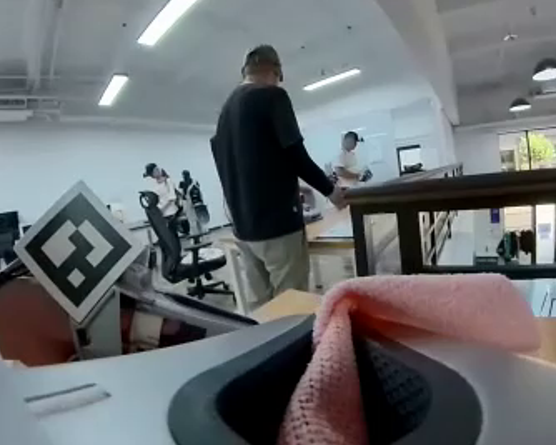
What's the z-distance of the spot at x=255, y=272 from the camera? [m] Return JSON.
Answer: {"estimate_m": 1.28}
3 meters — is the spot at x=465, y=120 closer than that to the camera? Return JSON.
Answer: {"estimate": false}
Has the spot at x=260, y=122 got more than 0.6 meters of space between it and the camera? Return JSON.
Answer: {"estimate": true}
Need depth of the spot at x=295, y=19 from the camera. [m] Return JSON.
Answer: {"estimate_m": 3.62}
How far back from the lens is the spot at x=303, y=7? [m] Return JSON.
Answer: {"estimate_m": 3.31}
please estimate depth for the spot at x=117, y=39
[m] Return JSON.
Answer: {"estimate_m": 3.49}
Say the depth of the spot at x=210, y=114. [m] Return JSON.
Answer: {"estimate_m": 6.45}
